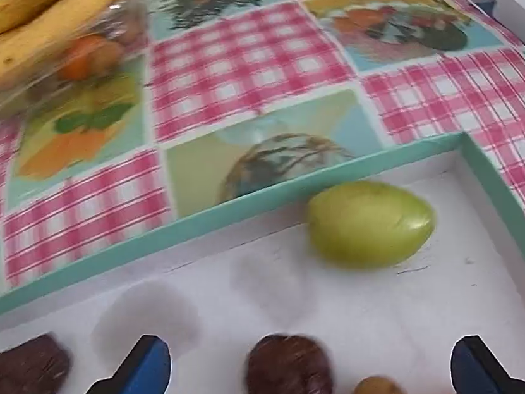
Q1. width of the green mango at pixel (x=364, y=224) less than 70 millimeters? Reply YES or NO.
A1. YES

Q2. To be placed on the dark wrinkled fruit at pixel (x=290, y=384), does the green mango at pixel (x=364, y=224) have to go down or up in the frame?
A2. down

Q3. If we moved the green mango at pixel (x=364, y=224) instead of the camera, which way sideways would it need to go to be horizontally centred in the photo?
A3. left

